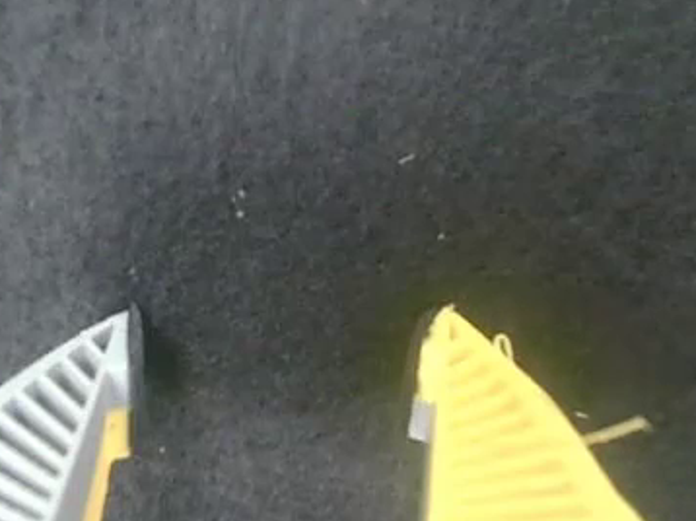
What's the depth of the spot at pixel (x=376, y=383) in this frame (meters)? 0.125 m
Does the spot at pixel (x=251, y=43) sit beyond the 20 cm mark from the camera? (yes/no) no
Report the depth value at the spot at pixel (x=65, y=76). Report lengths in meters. 0.102 m
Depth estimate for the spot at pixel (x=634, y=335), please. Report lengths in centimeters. 12.9 cm
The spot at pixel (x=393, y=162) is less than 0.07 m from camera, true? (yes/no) no
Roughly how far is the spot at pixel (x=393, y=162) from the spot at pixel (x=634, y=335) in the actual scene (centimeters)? 4.3 cm
